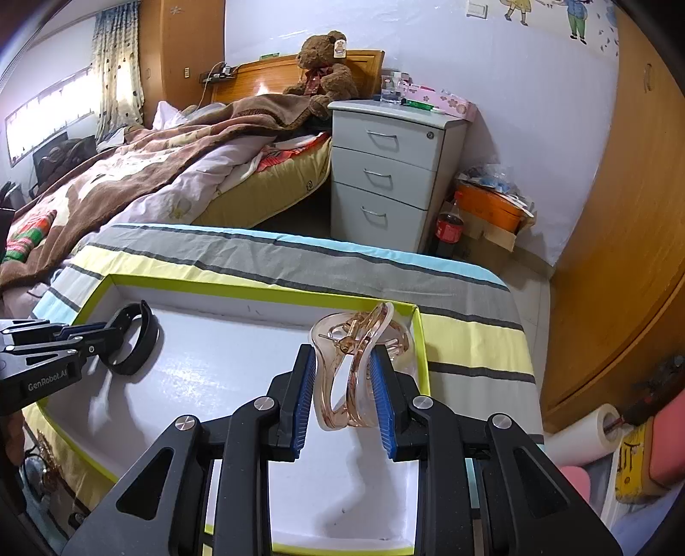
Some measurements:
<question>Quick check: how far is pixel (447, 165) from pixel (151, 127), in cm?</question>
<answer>238.3 centimetres</answer>
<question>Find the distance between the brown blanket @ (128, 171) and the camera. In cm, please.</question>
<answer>66.1 centimetres</answer>
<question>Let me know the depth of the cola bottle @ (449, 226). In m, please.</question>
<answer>0.877 metres</answer>
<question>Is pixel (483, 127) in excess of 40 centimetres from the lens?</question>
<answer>Yep</answer>
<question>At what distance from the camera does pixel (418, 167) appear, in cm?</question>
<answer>72.5 centimetres</answer>
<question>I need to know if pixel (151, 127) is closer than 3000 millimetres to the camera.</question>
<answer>Yep</answer>
